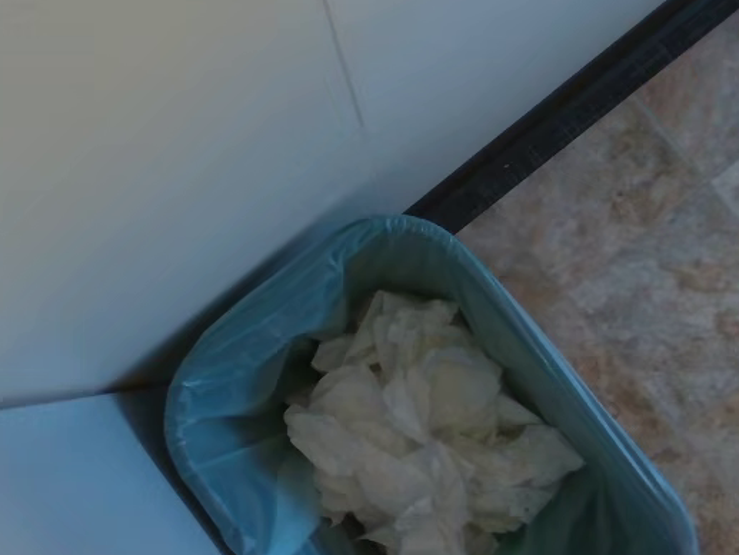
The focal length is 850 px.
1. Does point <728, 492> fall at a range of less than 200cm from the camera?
Yes
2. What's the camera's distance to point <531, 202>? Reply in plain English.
I'd say 100cm.
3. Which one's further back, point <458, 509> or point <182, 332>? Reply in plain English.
I'd go with point <458, 509>.
